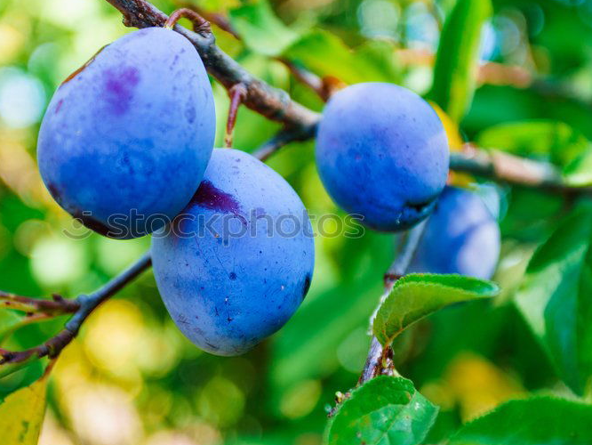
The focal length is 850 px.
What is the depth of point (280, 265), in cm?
18.5
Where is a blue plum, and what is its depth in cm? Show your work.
Position in the image: (130, 134)
Edges: (89, 227), (176, 33)
Apparent span = √((176 − 89)² + (227 − 33)²) = 213 px
True span ≈ 4.2 cm
Depth = focal length × true span ÷ apparent span = 850 × 4.2 ÷ 213 = 16.8 cm
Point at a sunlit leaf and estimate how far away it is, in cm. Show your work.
Position in the image: (572, 291)
Edges: (565, 384), (585, 202)
Apparent span = √((585 − 565)² + (384 − 202)²) = 183 px
True span ≈ 4.7 cm
Depth = focal length × true span ÷ apparent span = 850 × 4.7 ÷ 183 = 21.8 cm
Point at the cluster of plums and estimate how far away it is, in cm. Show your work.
Position in the image: (215, 195)
Edges: (37, 145), (496, 234)
Apparent span = √((496 − 37)² + (234 − 145)²) = 468 px
True span ≈ 10.0 cm
Depth = focal length × true span ÷ apparent span = 850 × 10.0 ÷ 468 = 18.2 cm
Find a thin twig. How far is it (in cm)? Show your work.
Position in the image: (82, 313)
Edges: (4, 365), (151, 258)
Apparent span = √((151 − 4)² + (365 − 258)²) = 182 px
True span ≈ 4.2 cm
Depth = focal length × true span ÷ apparent span = 850 × 4.2 ÷ 182 = 19.6 cm
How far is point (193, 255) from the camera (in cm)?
18.3
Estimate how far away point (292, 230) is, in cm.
18.9
